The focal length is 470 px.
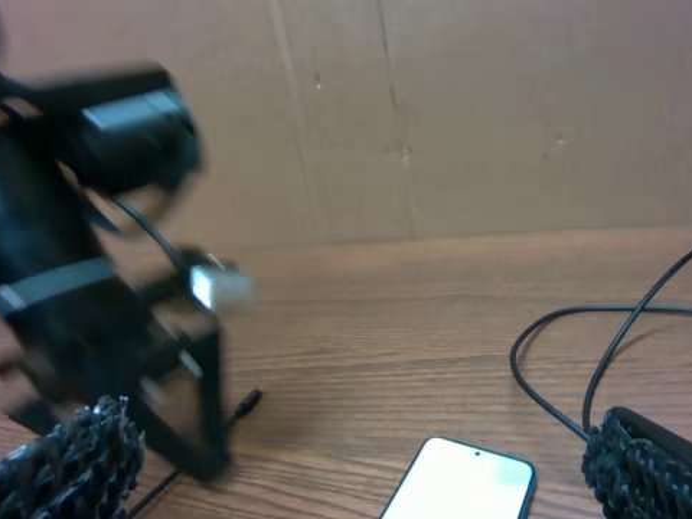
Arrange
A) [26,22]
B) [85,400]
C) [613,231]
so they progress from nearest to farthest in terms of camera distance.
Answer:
[85,400]
[613,231]
[26,22]

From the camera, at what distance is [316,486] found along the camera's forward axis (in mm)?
309

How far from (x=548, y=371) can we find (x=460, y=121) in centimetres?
32.4

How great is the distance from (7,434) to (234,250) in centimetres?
38.7

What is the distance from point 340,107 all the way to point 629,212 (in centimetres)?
37.3

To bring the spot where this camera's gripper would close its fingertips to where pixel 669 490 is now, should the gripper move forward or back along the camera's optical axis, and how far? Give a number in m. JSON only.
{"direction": "back", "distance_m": 0.023}

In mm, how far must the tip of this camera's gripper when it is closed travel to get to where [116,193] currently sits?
218

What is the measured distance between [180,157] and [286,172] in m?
0.419

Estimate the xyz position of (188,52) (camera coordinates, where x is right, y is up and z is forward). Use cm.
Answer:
(-21.6, 28.6, 65.4)

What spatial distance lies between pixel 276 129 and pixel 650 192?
1.560 feet

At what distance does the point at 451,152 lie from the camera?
22.56 inches

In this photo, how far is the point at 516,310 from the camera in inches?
17.00

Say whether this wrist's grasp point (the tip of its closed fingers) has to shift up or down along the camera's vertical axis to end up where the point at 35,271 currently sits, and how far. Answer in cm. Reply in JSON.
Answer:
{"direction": "up", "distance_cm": 2.9}

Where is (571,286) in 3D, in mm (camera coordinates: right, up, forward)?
(222, -26, 446)

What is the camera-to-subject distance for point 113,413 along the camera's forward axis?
0.090 meters

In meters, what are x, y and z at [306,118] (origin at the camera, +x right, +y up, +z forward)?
(-0.052, 0.188, 0.630)

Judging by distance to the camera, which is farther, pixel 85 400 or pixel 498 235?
pixel 498 235

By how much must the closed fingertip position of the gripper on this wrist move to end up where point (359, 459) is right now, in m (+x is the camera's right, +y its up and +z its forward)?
(0.004, -0.102, 0.226)

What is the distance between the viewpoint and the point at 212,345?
0.242m

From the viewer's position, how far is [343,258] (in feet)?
2.076

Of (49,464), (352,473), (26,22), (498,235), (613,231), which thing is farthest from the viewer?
(26,22)

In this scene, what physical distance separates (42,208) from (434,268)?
15.81 inches

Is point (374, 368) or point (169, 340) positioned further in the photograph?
point (374, 368)

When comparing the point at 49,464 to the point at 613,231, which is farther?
the point at 613,231

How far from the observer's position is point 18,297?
8.84 inches

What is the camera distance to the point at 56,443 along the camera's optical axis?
0.250 feet

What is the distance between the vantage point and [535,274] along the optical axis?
479mm
